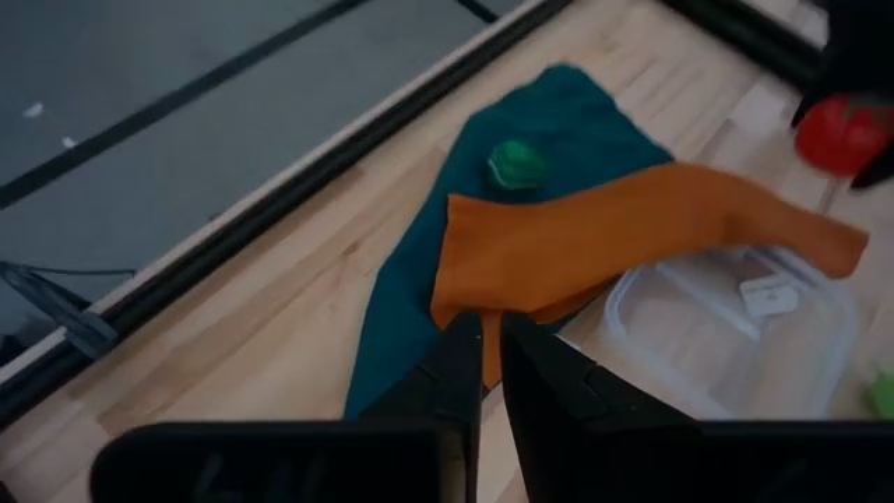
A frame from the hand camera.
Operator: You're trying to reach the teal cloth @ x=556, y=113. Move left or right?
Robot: Right.
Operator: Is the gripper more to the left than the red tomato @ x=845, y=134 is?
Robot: Yep.
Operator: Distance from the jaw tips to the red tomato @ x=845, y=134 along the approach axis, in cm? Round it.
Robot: Approx. 19cm.
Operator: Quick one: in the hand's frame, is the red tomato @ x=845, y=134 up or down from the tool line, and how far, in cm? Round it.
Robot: Up 3cm.
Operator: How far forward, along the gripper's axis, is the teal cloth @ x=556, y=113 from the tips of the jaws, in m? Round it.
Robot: Approx. 0.43m.
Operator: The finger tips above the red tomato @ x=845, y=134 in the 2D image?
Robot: Nope.
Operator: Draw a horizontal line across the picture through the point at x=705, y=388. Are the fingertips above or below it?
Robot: Above.
